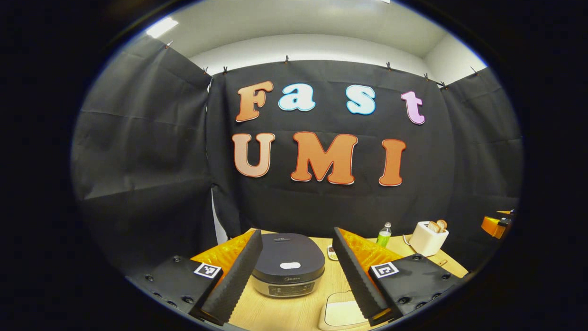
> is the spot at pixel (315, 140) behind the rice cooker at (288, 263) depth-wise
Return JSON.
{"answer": true}
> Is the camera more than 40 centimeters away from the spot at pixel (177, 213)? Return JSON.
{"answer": true}
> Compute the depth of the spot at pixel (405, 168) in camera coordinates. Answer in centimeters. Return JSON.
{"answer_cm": 73}
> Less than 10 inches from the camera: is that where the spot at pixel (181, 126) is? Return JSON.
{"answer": false}
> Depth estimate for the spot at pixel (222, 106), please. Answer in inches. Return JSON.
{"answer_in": 39}
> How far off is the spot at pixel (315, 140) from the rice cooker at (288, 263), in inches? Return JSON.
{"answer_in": 28}
